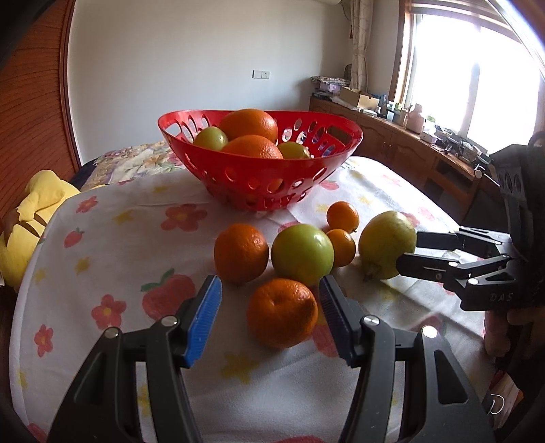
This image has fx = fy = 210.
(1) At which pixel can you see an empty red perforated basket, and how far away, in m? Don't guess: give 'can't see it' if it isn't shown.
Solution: can't see it
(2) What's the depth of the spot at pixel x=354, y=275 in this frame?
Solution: ~0.181 metres
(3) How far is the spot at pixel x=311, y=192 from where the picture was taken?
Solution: ~0.287 metres
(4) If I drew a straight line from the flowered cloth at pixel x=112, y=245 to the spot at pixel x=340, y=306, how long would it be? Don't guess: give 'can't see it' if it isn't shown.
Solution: ~0.222 metres
